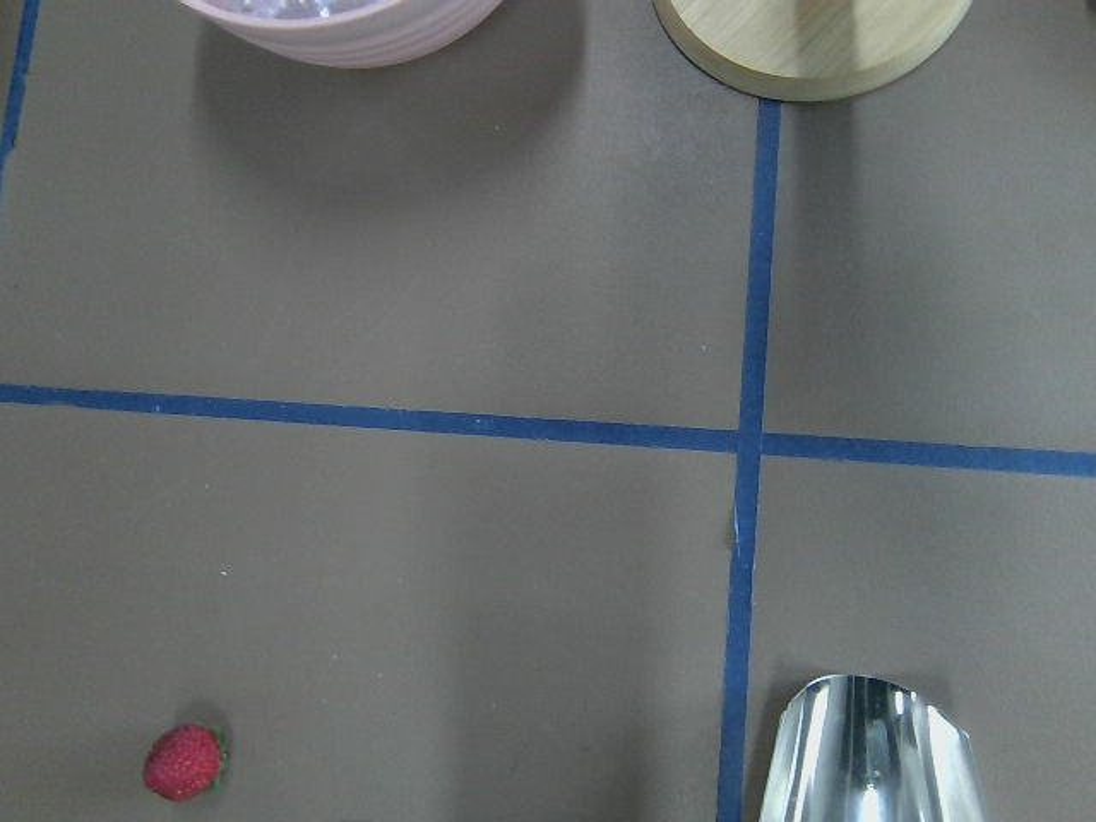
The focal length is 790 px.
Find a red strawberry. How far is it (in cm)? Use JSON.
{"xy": [189, 757], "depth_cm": 34.8}
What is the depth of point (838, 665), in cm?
33.0
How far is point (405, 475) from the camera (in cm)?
36.9
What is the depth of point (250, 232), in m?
0.396
